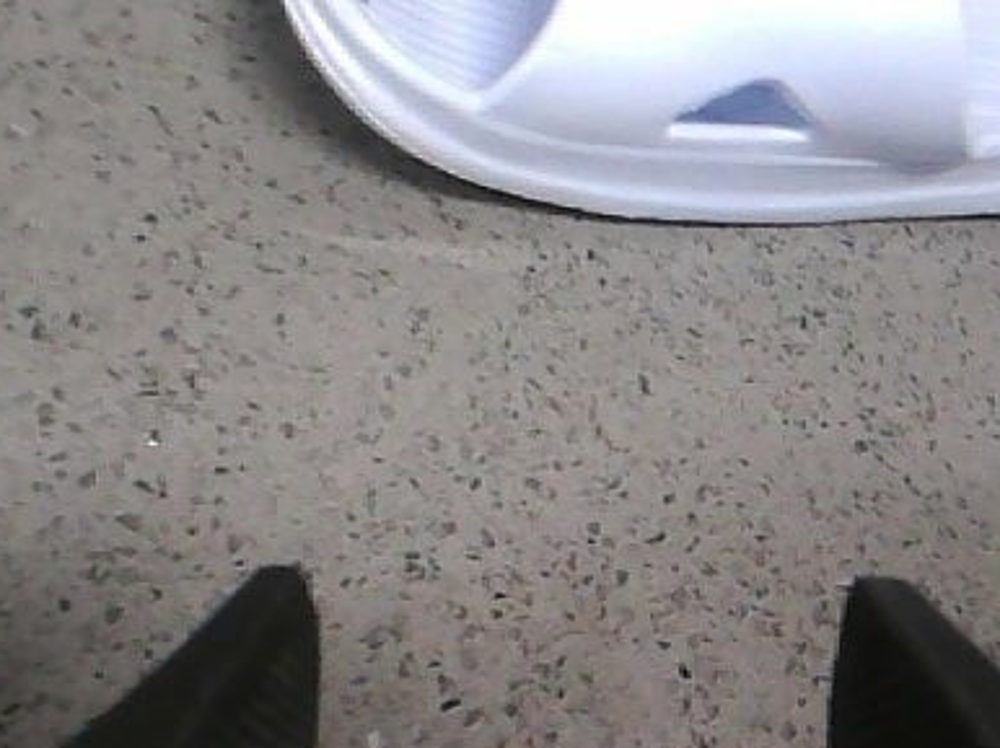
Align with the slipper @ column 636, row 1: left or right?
Right.
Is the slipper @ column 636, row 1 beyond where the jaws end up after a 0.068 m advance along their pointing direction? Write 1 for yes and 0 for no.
1
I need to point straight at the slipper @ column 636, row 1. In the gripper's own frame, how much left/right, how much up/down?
0.010 m right, then 0.043 m up.
